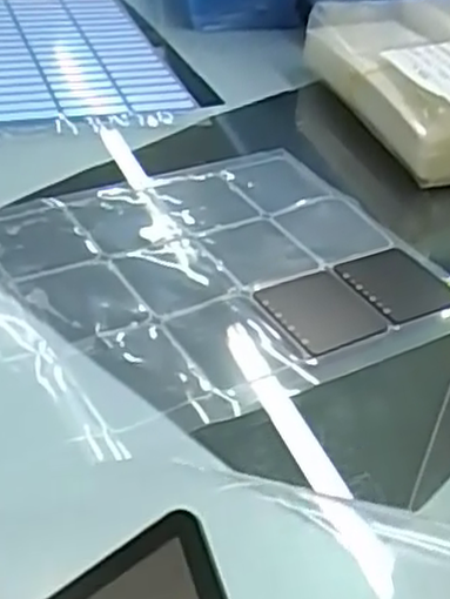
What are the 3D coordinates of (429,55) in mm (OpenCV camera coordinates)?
(142, -170, 582)

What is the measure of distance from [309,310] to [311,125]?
30.5 centimetres

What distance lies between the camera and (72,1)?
752 millimetres

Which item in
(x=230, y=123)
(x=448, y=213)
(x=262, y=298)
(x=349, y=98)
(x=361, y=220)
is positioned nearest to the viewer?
(x=262, y=298)

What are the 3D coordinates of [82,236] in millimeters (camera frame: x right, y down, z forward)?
(-75, -33, 451)

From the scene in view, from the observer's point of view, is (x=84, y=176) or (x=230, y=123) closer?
(x=84, y=176)

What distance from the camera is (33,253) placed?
1.483 feet

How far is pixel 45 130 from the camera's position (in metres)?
0.564

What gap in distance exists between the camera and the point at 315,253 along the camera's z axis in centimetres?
46.5

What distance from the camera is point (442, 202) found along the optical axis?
553 mm

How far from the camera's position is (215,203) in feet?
1.691

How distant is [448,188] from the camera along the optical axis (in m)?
0.547

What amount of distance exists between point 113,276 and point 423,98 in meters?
0.241

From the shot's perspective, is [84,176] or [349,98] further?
[349,98]

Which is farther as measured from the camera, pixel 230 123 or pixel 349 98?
pixel 230 123

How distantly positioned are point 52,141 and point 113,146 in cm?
4.1

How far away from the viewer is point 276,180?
539 mm

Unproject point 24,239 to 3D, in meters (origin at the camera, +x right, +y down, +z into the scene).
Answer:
(-0.109, -0.033, 0.463)

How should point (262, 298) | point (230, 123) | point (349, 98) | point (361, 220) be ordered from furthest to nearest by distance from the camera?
1. point (230, 123)
2. point (349, 98)
3. point (361, 220)
4. point (262, 298)

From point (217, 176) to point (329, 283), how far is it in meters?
0.123

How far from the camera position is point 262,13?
29.38 inches

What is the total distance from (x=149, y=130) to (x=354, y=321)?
224mm

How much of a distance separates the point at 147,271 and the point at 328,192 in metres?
0.128
